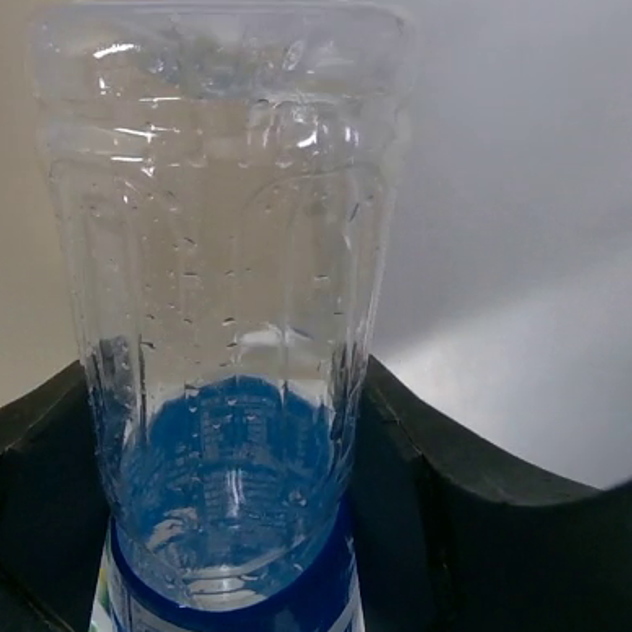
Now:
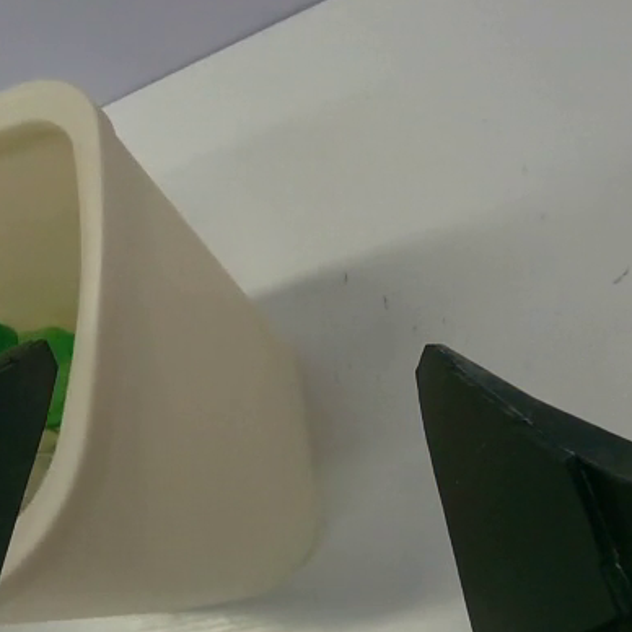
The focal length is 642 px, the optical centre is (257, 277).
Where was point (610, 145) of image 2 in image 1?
out of view
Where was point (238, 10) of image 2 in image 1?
out of view
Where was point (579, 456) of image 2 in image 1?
on the gripper
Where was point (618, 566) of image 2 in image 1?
on the gripper
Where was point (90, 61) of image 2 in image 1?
out of view
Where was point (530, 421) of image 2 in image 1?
on the gripper
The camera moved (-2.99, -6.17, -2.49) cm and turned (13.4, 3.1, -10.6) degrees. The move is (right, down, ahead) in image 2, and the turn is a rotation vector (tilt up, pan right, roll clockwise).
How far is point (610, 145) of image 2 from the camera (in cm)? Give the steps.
In image 1: out of view, so can't triangulate
Estimated depth ≈ 44.0 cm
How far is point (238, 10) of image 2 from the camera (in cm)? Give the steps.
In image 1: out of view, so can't triangulate
Estimated depth ≈ 62.0 cm
